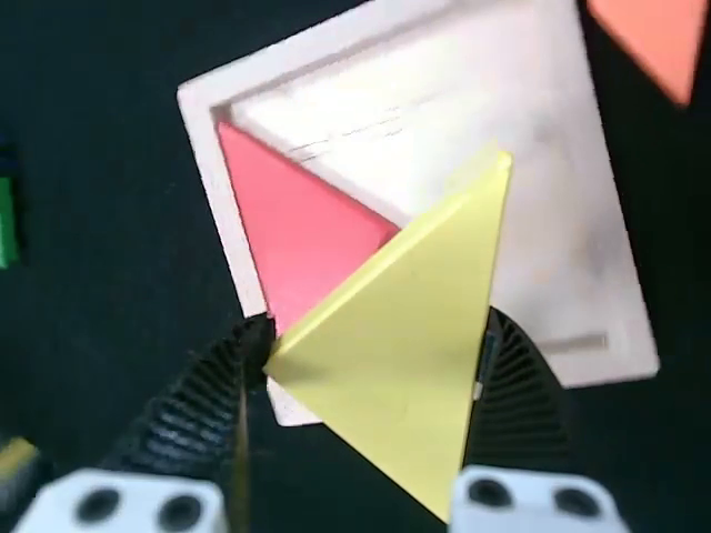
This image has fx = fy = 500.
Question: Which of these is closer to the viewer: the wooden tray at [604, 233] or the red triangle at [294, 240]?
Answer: wooden tray

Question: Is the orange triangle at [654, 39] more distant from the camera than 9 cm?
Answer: yes

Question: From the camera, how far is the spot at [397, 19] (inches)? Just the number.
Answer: 5.9

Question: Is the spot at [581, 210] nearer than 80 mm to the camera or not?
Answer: no

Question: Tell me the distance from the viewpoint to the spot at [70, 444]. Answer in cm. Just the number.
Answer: 22.8

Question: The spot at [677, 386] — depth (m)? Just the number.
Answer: 0.145

